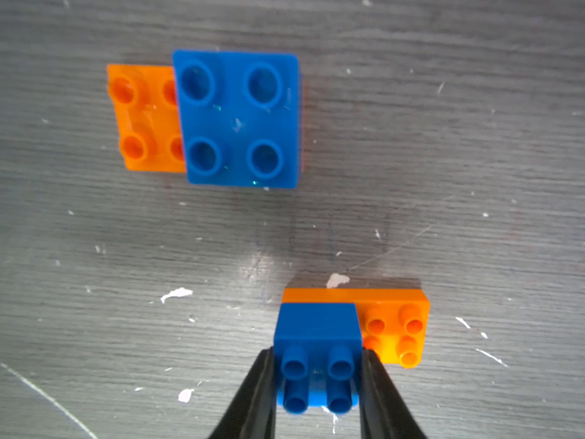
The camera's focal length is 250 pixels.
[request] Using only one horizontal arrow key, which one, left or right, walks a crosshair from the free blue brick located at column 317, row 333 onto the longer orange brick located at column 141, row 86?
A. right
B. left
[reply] B. left
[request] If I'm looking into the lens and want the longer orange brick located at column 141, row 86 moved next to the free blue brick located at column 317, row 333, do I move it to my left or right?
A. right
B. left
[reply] B. left
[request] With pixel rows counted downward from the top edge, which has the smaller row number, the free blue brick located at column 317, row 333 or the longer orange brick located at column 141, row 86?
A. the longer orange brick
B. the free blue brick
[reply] A. the longer orange brick
